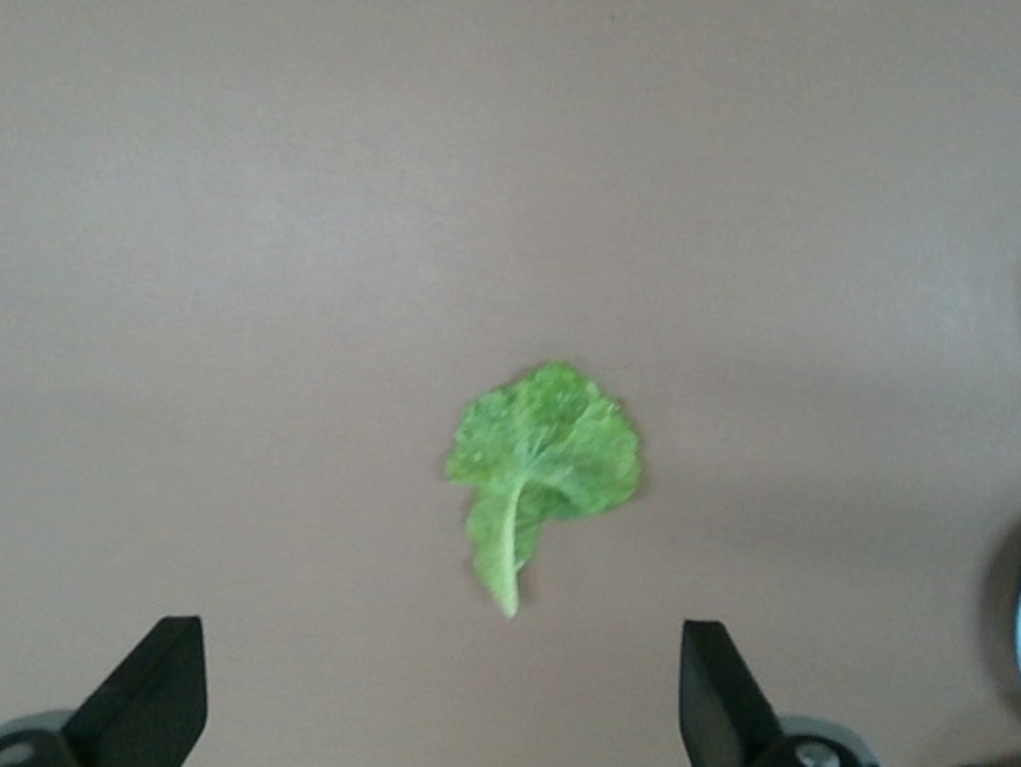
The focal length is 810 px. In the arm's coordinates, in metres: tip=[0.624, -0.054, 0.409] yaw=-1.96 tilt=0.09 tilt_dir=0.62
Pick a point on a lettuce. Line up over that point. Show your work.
Lettuce: pixel (543, 460)
Going straight down, the gripper lands at: (526, 427)
Offset right in the image: about 0.013 m
Offset up in the image: about -0.023 m
Image right, in the arm's axes = (cos(yaw), sin(yaw)) = (cos(-1.96), sin(-1.96)) = (-0.379, -0.925)
Image up, in the arm's axes = (-sin(yaw), cos(yaw)) = (0.925, -0.379)
Move = offset right * image right + offset up * image up = 0.013 * (-0.379, -0.925) + (-0.023) * (0.925, -0.379) = (-0.026, -0.003) m
Target = tip + move = (0.624, -0.054) + (-0.026, -0.003) = (0.598, -0.057) m
Distance to move = sqrt((-0.026)^2 + (-0.003)^2) = 0.026 m
Already lined up (within 0.02 m)? 0.026 >= 0.02, so no
